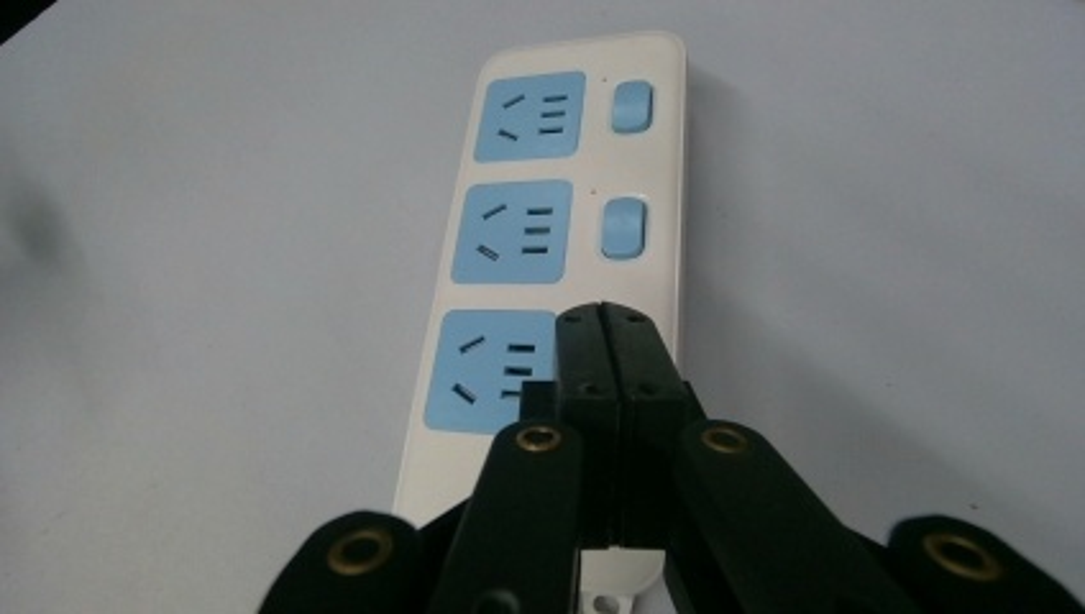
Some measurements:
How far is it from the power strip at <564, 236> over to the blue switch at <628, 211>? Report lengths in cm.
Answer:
about 1.9 cm
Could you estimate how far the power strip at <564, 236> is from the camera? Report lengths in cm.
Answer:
about 15.9 cm
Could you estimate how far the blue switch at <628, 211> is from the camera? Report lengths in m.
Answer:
about 0.155 m
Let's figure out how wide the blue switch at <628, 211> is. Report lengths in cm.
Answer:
about 1.1 cm
